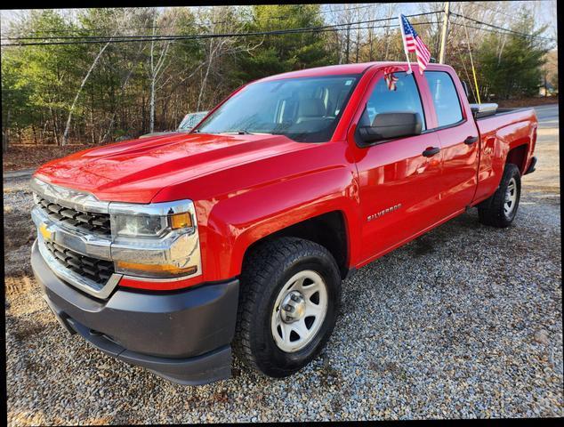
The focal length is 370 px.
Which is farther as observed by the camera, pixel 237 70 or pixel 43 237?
pixel 237 70

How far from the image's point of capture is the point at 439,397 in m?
2.11

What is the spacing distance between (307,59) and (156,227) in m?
23.5

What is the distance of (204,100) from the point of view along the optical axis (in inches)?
913

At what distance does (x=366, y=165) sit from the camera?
247cm

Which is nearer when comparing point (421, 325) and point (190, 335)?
point (190, 335)

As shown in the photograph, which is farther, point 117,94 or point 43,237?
point 117,94

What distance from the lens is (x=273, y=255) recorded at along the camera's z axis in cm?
202

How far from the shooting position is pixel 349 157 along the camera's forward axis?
7.78 ft

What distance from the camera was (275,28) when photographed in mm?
21312

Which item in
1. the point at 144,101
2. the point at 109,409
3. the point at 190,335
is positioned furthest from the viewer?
the point at 144,101

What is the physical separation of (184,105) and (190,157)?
2257 centimetres

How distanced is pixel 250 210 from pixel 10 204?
21.9ft

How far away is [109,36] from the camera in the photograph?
17469 mm

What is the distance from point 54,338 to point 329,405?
6.65 ft

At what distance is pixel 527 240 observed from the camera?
14.1ft

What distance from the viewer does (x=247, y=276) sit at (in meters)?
1.97

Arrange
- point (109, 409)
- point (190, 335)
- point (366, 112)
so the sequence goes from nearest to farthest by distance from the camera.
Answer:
1. point (190, 335)
2. point (109, 409)
3. point (366, 112)

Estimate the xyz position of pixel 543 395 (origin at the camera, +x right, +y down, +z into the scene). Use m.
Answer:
(1.49, 1.04, 2.11)

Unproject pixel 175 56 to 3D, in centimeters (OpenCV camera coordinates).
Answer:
(-598, -883, 2083)

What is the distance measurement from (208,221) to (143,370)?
130 centimetres

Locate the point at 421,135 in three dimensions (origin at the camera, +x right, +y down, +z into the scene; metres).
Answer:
(1.12, -0.63, 2.99)

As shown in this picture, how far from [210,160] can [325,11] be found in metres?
19.1
